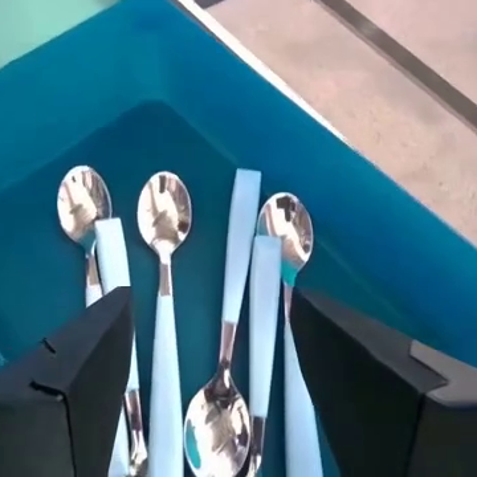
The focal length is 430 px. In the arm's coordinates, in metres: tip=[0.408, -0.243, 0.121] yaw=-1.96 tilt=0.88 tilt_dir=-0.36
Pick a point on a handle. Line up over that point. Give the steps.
Handle: at (247, 179)
Going straight down, the gripper lands at: (214, 390)
Error right in the image ≈ 0.022 m
Error up in the image ≈ 0.110 m
Image right, in the arm's axes = (cos(yaw), sin(yaw)) = (cos(-1.96), sin(-1.96)) = (-0.379, -0.925)
Image up, in the arm's axes = (-sin(yaw), cos(yaw)) = (0.925, -0.379)
Move = error right × image right + error up × image up = 0.022 × (-0.379, -0.925) + 0.110 × (0.925, -0.379) = (0.093, -0.062) m
Target = tip + move = (0.408, -0.243) + (0.093, -0.062) = (0.501, -0.305) m
Length of the move = √(0.093² + (-0.062)²) = 0.112 m
Lined up before moving (within 0.02 m)? 0.112 ≥ 0.02, so no
